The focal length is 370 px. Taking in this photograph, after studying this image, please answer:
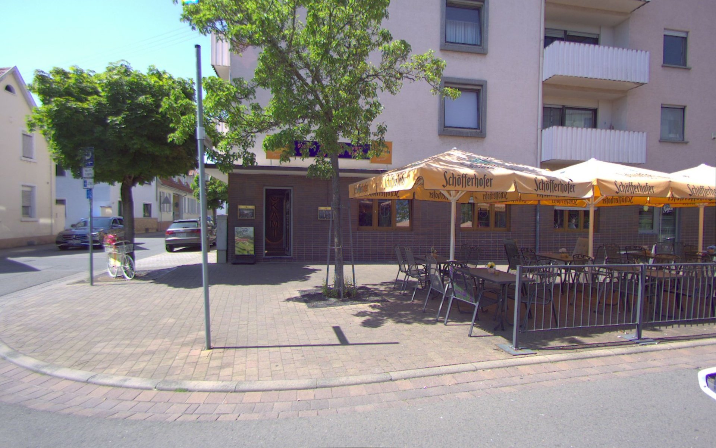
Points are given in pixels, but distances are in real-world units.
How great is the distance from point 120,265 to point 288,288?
16.0 feet

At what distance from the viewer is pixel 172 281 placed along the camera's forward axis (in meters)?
8.21

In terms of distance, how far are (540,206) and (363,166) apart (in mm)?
6803

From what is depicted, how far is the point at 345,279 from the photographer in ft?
27.0

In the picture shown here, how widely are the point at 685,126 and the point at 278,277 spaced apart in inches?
666

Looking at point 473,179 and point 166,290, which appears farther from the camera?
point 166,290

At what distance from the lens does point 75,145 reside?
27.0 ft

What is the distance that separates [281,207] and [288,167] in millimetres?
1985

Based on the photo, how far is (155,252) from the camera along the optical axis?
15224 millimetres

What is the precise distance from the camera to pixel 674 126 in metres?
14.8

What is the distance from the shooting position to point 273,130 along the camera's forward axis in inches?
247

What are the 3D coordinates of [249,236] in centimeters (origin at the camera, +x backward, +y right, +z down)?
(-1122, -340, 27)

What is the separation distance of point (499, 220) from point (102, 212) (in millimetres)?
25569

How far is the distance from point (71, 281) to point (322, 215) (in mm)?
6681

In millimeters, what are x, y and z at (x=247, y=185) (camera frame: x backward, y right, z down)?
(-11583, -3560, -1246)

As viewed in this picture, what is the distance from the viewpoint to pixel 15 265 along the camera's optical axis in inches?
422

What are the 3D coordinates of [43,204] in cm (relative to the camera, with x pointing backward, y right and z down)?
(-1908, -1647, -111)

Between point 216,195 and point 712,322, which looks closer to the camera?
point 712,322

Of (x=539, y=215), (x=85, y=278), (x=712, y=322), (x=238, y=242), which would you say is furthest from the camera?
(x=539, y=215)

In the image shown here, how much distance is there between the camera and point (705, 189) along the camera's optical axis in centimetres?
624

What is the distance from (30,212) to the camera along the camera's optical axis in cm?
1827

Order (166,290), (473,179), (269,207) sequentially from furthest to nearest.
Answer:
(269,207) → (166,290) → (473,179)
